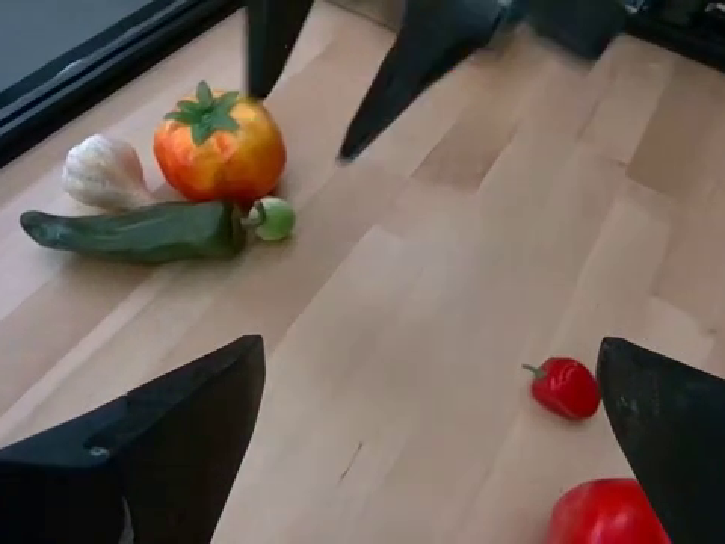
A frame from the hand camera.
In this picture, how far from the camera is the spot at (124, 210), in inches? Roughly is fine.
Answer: About 13 in.
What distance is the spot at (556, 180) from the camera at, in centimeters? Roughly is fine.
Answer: About 37 cm.
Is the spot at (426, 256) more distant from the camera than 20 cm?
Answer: Yep.
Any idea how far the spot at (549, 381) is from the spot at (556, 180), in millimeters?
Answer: About 177 mm.
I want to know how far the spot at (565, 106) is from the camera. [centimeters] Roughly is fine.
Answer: About 42 cm.
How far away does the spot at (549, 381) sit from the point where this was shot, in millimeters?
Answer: About 266 mm.
